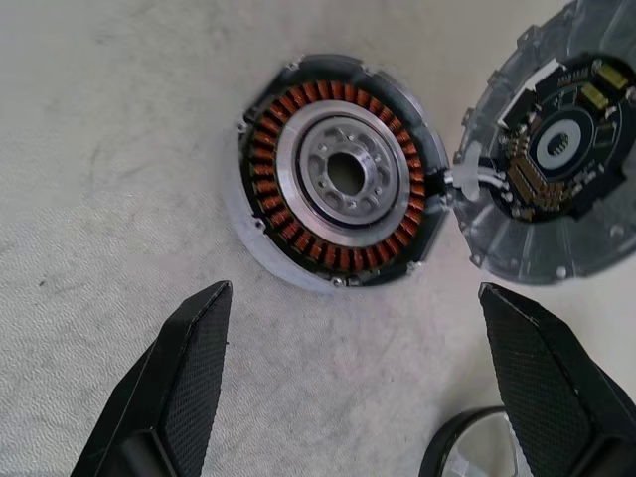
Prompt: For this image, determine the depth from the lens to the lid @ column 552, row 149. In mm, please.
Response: 124 millimetres

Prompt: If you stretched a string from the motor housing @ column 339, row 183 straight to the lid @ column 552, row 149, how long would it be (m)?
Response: 0.073 metres

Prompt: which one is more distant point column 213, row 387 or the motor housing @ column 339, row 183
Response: The motor housing @ column 339, row 183

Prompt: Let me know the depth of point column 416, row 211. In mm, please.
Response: 159 millimetres

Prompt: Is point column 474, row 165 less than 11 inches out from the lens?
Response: Yes

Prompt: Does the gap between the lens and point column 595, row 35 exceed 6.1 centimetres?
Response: Yes

